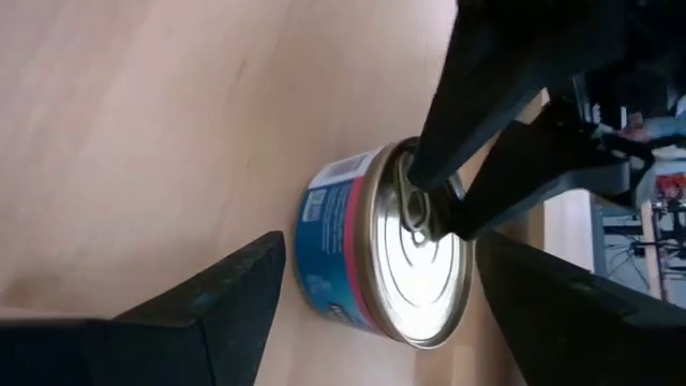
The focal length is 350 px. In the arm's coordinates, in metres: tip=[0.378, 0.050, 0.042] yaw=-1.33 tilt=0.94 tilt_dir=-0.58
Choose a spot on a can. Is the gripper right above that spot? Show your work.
Can: at (375, 252)
Going straight down, the gripper lands at: (323, 255)
Error right in the image ≈ 0.008 m
Error up in the image ≈ 0.001 m
Image right, in the arm's axes = (cos(yaw), sin(yaw)) = (cos(-1.33), sin(-1.33)) = (0.238, -0.971)
Image up, in the arm's axes = (-sin(yaw), cos(yaw)) = (0.971, 0.238)
Move = error right * image right + error up * image up = 0.008 * (0.238, -0.971) + 0.001 * (0.971, 0.238) = (0.003, -0.008) m
New position = tip + move = (0.378, 0.050) + (0.003, -0.008) = (0.381, 0.042) m
Length of the move = sqrt(0.003^2 + (-0.008)^2) = 0.009 m
Lined up (within 0.02 m)? 0.009 < 0.02, so yes
